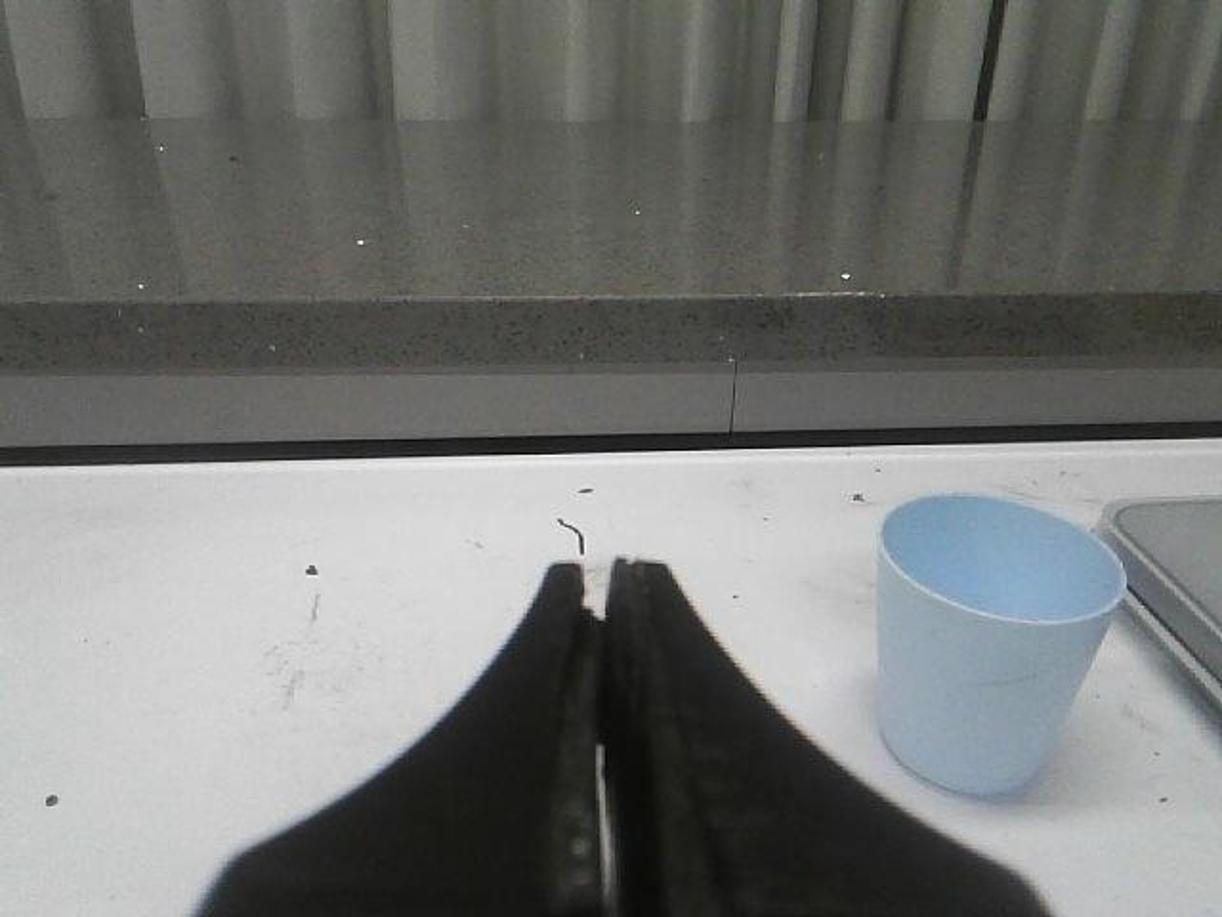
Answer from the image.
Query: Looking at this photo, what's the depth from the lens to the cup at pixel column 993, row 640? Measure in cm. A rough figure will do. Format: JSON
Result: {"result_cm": 28}
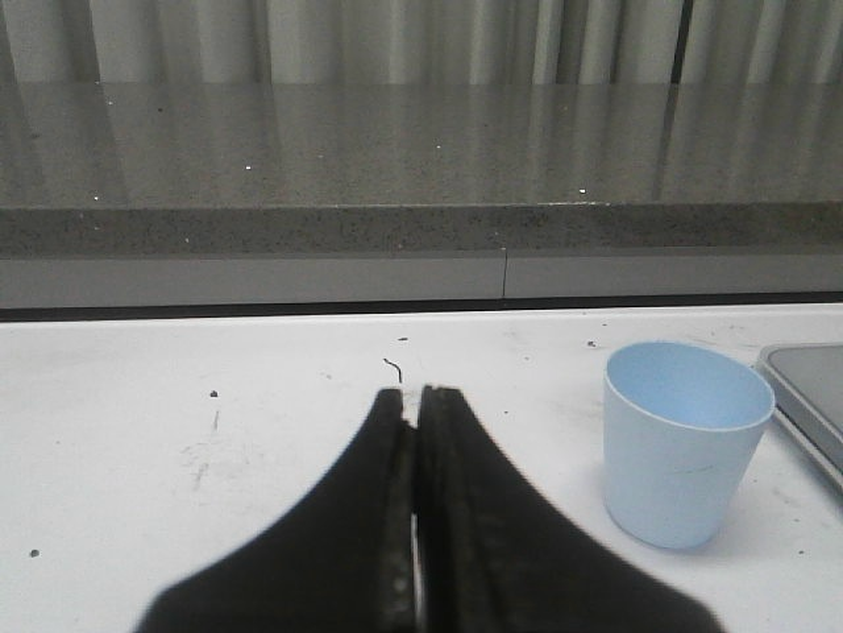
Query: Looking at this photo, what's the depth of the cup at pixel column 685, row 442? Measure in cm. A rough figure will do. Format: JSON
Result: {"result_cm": 28}
